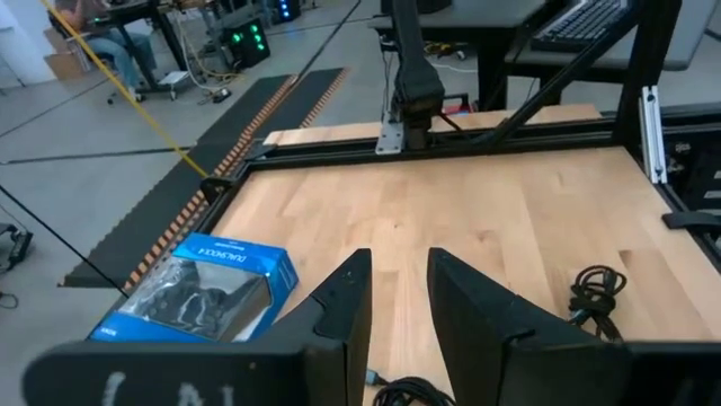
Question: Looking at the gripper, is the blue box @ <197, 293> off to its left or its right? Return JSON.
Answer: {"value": "left"}

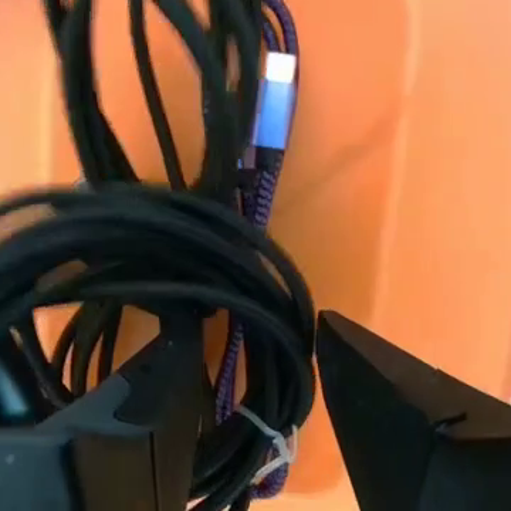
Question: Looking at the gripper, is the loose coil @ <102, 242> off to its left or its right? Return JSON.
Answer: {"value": "left"}

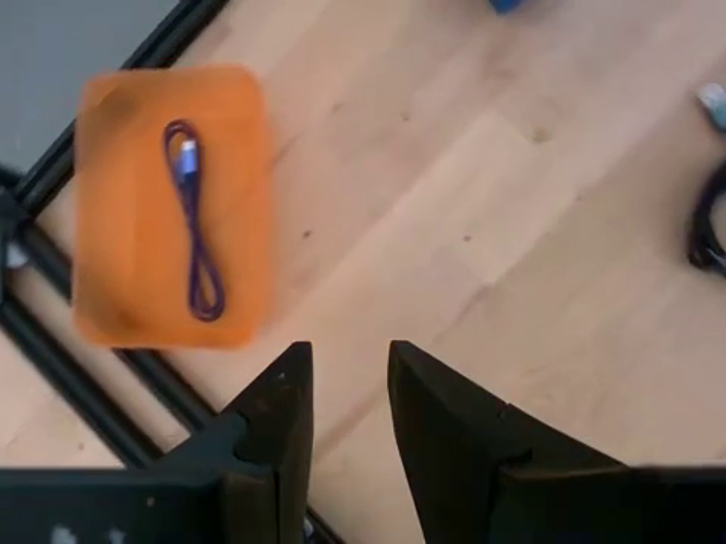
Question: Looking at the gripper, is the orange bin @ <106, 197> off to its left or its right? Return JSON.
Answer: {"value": "left"}

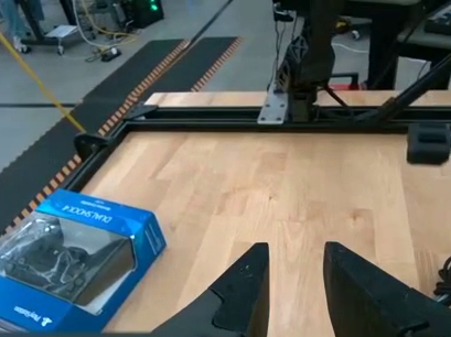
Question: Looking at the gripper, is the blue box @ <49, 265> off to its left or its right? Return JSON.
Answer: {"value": "left"}

